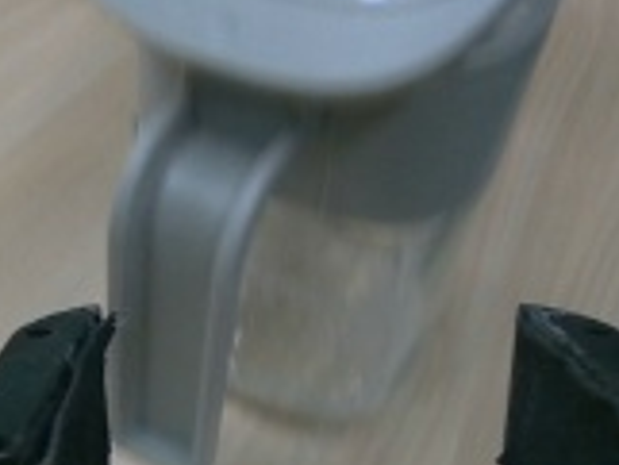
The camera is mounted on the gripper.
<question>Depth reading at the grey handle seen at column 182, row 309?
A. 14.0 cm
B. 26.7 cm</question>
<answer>A</answer>
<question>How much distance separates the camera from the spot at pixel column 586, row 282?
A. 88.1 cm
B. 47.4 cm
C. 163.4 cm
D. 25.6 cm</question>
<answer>D</answer>
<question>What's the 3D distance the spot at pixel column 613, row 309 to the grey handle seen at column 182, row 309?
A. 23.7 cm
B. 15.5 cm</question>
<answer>B</answer>
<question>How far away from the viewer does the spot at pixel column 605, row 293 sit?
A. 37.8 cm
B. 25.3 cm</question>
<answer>B</answer>
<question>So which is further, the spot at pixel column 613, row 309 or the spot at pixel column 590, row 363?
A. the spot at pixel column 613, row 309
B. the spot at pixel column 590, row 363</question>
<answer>A</answer>
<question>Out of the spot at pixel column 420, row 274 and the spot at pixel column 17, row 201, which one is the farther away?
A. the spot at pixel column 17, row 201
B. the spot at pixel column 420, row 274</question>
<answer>A</answer>
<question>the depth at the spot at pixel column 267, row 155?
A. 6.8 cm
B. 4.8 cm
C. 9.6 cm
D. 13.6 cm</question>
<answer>D</answer>
